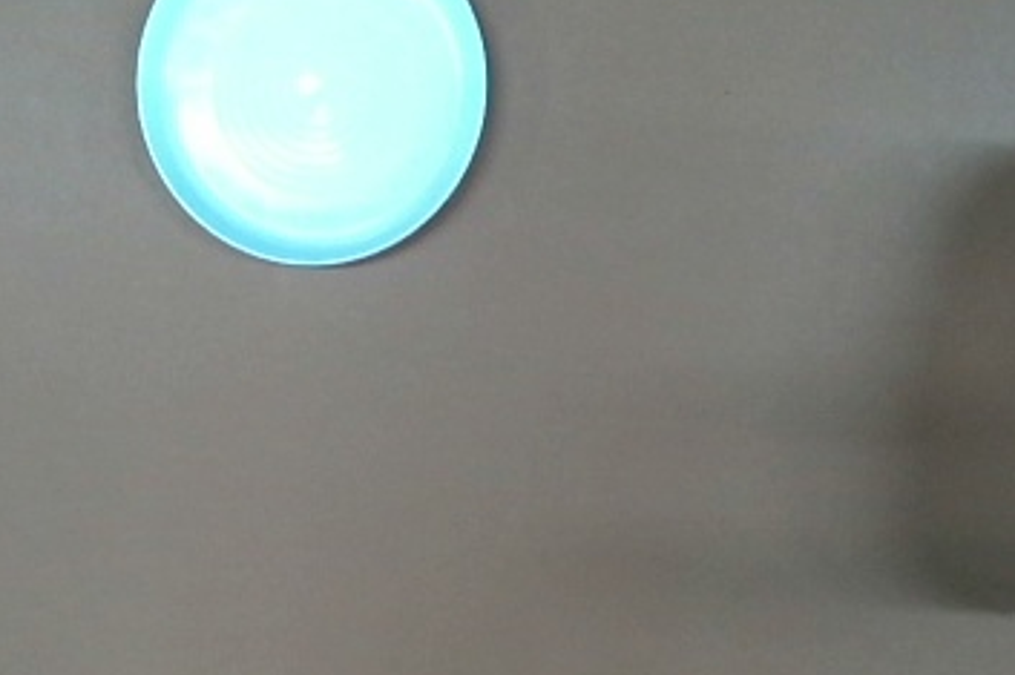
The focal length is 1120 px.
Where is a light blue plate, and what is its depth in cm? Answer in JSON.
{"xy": [309, 81], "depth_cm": 59.5}
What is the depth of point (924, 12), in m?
0.578
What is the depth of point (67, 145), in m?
0.615
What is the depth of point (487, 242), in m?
0.611
